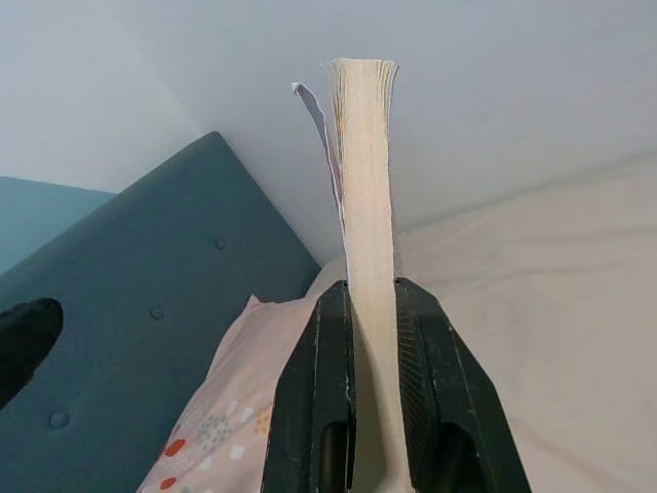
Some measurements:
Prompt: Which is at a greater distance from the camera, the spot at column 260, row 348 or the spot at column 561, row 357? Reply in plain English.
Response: Given the spot at column 260, row 348 and the spot at column 561, row 357, the farther one from the lens is the spot at column 260, row 348.

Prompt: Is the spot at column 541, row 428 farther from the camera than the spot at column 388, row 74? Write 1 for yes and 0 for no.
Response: 1

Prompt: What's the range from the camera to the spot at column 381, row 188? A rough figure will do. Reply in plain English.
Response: The z-distance from the camera to the spot at column 381, row 188 is 11 cm.

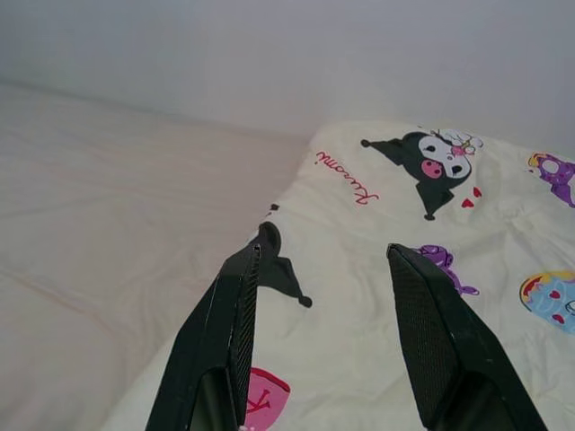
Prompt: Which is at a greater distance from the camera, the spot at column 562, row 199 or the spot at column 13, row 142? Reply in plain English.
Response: Given the spot at column 562, row 199 and the spot at column 13, row 142, the farther one from the lens is the spot at column 13, row 142.

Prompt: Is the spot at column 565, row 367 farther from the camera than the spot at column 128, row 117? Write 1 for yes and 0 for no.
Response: 0

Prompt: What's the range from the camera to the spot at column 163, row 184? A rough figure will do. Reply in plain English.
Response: The z-distance from the camera to the spot at column 163, row 184 is 78 cm.

